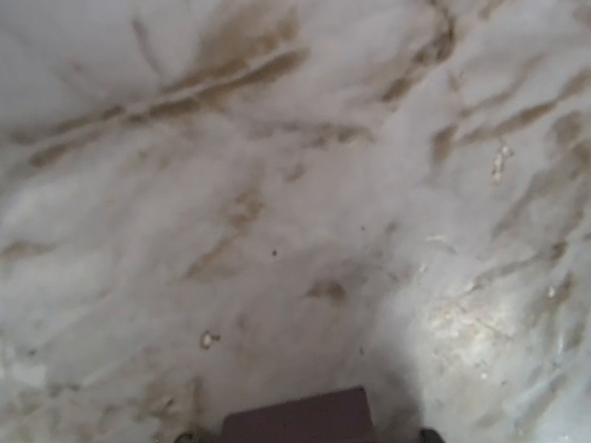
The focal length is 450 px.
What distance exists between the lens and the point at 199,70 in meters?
0.076

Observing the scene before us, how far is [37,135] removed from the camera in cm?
7.9

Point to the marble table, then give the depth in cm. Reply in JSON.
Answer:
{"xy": [303, 132], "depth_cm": 7.9}

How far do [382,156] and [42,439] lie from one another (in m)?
0.087

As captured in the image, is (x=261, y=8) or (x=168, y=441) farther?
(x=168, y=441)

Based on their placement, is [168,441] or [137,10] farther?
[168,441]

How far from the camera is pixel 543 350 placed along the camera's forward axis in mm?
91

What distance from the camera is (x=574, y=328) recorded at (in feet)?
0.294

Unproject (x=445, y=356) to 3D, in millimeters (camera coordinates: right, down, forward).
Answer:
(31, 25, 91)

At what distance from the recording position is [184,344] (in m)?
0.091

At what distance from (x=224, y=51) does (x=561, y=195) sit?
0.065m

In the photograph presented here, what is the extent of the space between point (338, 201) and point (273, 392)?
0.040 meters

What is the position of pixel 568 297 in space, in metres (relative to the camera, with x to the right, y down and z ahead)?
(0.054, 0.014, 0.088)

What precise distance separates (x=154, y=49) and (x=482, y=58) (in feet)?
0.182

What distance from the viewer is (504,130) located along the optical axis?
0.257 ft

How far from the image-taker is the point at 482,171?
0.264 ft

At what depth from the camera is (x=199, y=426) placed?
3.78 inches
